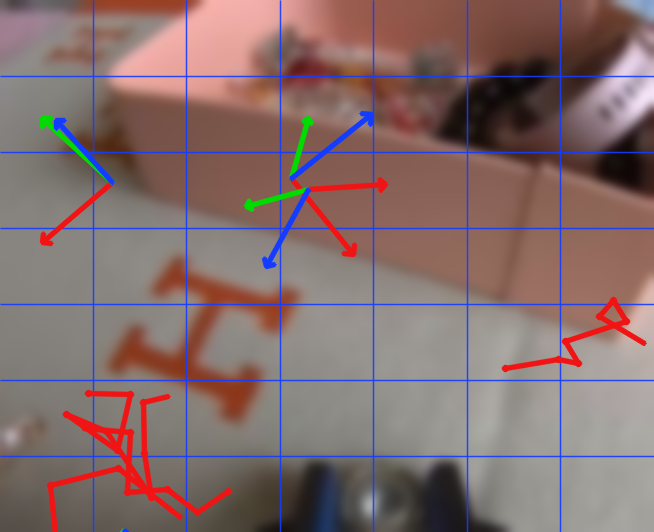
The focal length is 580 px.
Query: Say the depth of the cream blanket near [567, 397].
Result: 13.7 cm.
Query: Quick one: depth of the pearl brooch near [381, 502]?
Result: 11.7 cm.
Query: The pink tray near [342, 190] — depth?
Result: 15.8 cm.
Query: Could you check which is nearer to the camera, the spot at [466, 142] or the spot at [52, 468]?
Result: The spot at [52, 468].
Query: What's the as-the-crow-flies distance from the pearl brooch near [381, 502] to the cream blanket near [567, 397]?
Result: 5.8 cm.
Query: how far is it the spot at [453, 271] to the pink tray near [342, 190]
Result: 3.9 cm.
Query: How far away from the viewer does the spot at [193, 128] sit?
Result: 16.5 cm.
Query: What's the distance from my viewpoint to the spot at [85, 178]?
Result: 21.6 cm.
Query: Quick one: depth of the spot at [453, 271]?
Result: 16.1 cm.
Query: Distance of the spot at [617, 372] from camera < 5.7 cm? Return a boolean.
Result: False
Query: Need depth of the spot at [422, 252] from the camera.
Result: 16.1 cm.
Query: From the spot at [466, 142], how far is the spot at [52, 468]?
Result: 15.7 cm.
